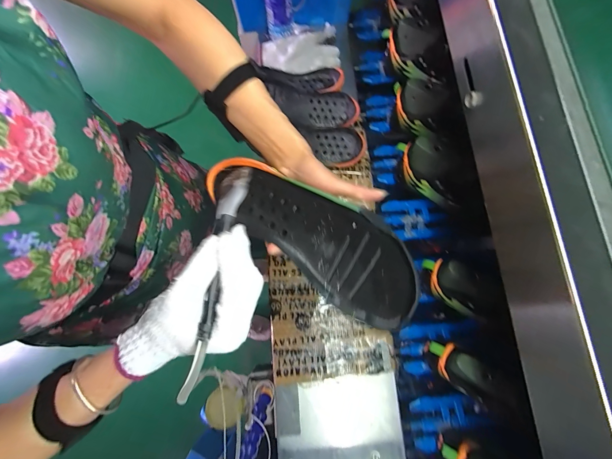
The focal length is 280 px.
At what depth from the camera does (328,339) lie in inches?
22.41

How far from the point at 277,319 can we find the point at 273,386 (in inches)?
4.95

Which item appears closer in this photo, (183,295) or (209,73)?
(183,295)

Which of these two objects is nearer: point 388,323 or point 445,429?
point 388,323

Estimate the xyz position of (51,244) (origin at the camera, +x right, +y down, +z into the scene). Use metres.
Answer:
(-0.179, 0.010, 0.199)

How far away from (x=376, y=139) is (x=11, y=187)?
701 mm

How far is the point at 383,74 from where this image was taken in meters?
0.73

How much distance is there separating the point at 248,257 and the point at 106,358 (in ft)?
0.57

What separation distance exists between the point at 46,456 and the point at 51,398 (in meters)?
0.05

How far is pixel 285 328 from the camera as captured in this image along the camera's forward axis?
1.871ft

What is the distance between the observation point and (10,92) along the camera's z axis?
0.17m

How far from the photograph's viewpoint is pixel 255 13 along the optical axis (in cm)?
68.5

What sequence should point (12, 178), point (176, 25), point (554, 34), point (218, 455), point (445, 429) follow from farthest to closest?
point (218, 455) > point (445, 429) > point (176, 25) > point (554, 34) > point (12, 178)

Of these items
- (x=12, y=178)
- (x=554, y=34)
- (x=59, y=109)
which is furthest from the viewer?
(x=554, y=34)

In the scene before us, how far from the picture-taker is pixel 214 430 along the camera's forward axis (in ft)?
3.48

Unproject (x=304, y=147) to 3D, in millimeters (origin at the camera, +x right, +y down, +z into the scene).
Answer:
(-1, -100, 345)

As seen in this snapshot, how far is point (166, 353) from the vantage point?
25.1 cm

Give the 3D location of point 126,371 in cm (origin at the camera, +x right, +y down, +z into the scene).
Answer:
(-15.9, 12.6, 25.0)

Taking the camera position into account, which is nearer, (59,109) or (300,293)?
(59,109)

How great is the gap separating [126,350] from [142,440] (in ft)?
5.81

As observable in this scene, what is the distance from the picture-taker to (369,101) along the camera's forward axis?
732 millimetres

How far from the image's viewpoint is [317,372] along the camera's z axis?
554 millimetres

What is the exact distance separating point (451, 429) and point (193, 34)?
2.514 feet
